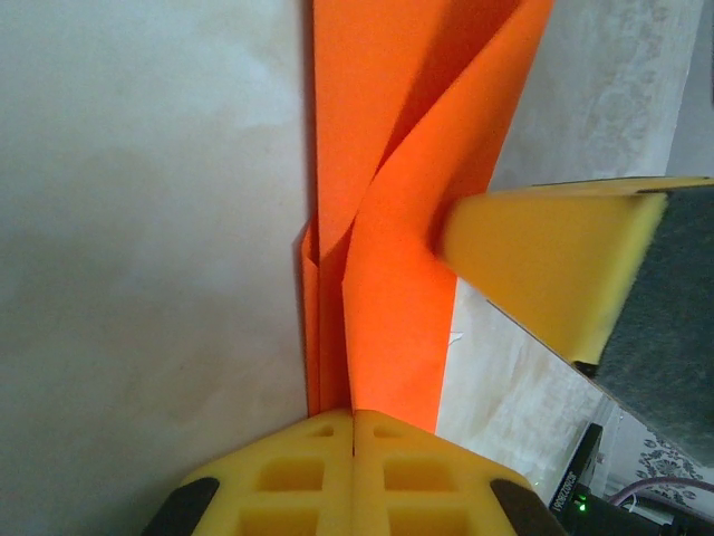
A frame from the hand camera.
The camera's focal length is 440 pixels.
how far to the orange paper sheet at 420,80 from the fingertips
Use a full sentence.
Distance from the claw tips to the orange paper sheet at 420,80 is estimated at 7.3 cm.

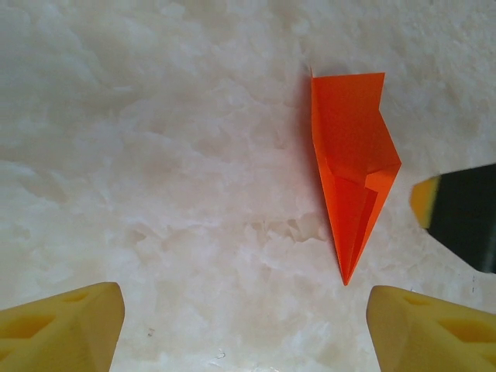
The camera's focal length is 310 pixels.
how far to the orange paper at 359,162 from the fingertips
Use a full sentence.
Distance from the claw tips to the orange paper at 359,162 is estimated at 21.1 cm.

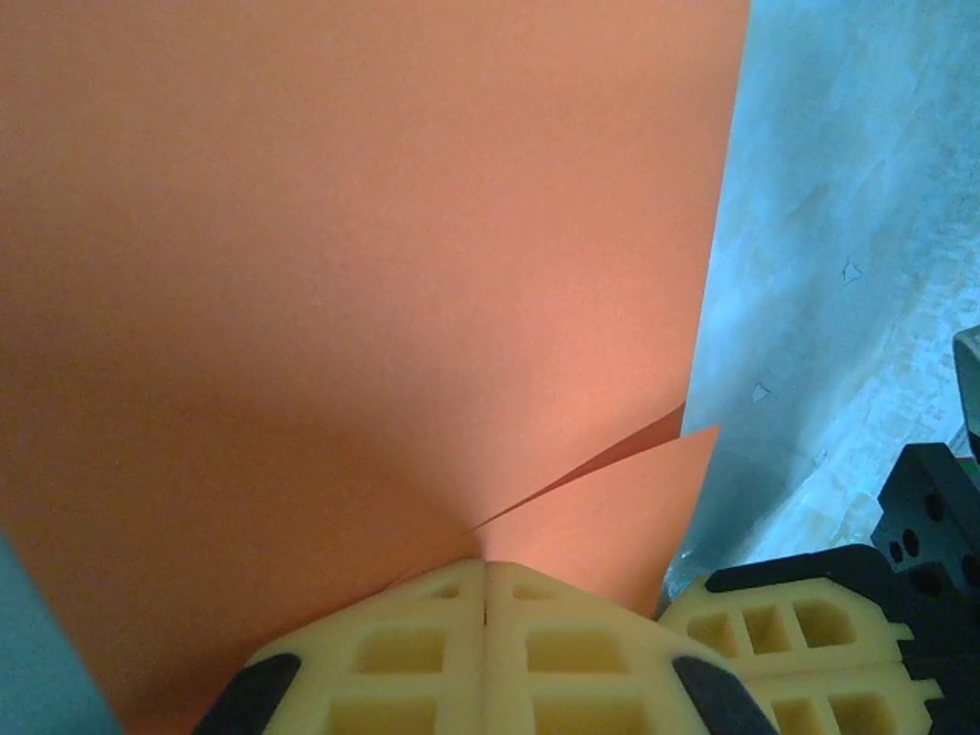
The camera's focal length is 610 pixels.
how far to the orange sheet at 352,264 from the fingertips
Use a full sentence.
Distance from the claw tips to the orange sheet at 352,264 is estimated at 5.7 cm.

